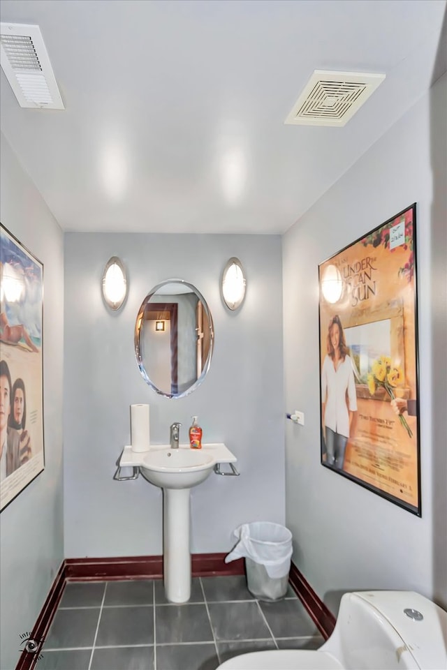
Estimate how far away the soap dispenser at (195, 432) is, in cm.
317.4
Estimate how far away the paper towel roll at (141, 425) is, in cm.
311.1
